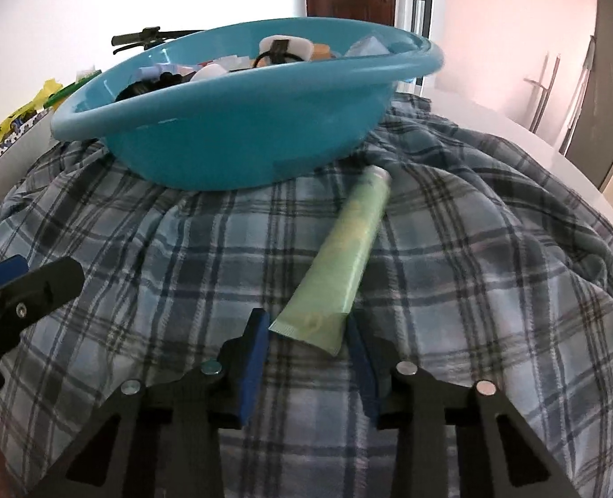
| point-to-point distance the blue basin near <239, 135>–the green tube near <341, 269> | 8.4 cm. |
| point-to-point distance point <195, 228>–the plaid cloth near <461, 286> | 16.0 cm. |
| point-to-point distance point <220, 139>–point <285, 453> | 14.9 cm. |
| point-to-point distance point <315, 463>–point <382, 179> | 16.0 cm. |
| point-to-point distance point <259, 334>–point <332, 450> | 5.9 cm. |
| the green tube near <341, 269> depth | 13.3 cm. |
